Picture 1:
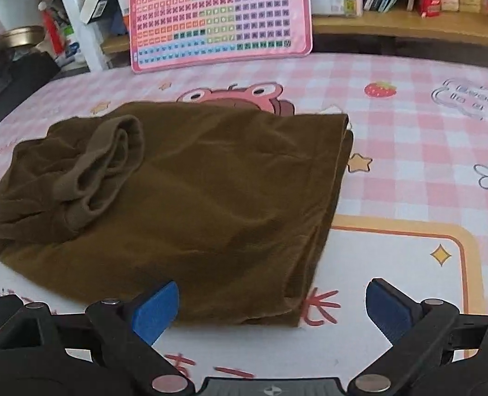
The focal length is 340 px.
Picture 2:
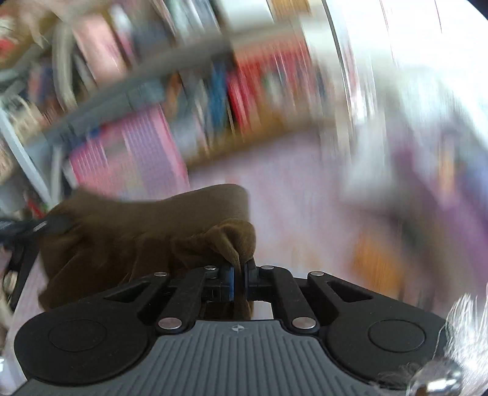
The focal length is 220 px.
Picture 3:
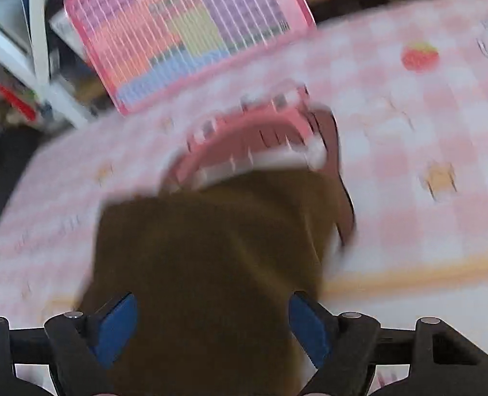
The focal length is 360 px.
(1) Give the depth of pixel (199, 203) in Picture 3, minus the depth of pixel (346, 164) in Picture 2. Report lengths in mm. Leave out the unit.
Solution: -236
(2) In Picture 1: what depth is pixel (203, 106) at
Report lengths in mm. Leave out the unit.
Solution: 346
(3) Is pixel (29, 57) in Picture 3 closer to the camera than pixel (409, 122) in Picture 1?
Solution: no
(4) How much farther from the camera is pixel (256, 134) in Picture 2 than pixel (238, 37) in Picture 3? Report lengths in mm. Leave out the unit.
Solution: 198
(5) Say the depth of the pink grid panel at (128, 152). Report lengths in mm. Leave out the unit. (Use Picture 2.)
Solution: 552
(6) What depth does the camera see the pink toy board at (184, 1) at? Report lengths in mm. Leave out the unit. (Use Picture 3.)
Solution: 406
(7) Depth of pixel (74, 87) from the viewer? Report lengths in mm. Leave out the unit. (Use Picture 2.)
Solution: 390
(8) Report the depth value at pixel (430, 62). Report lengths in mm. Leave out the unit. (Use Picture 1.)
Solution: 398
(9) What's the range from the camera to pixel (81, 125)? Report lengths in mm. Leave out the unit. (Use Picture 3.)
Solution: 621
